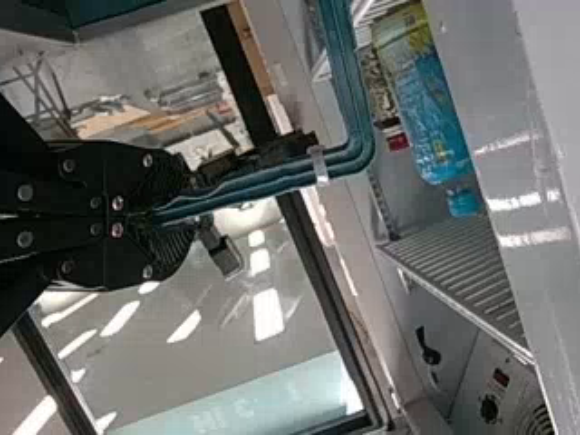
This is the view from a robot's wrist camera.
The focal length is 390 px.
| real distance pixel (256, 234) to pixel (577, 151) (inches) | 23.2 |
| pixel (86, 399) / pixel (17, 408) distance (inches) | 4.9 |
| estimated depth of pixel (256, 234) (inches) | 26.6 |
| 3D dist pixel (189, 321) to pixel (502, 136) (inches) | 26.4 |
